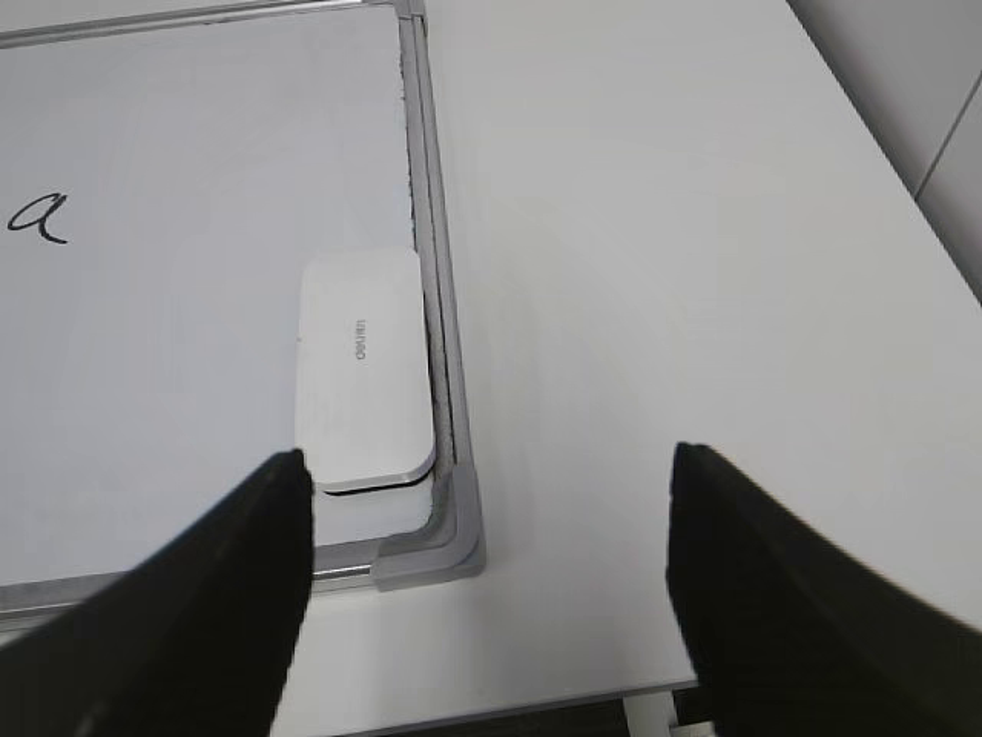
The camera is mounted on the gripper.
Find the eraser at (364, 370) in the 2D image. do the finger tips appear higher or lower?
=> Lower.
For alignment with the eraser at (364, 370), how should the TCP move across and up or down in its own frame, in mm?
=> Left by 56 mm; down by 92 mm.
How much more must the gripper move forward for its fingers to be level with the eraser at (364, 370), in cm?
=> 23.0 cm.
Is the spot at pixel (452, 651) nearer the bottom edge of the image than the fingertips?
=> Yes.
